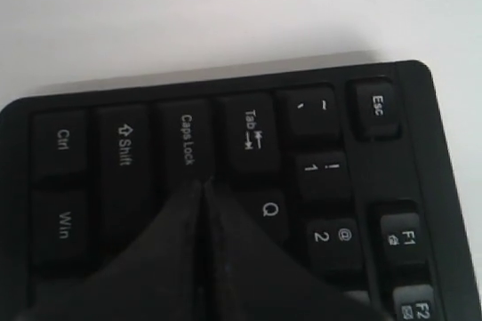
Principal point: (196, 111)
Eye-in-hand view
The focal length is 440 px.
How many cm is the key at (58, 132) from the camera along each axis? The axes are x right, y up, z backward; give signed x, y, z. (-4.2, -0.7, -13.4)
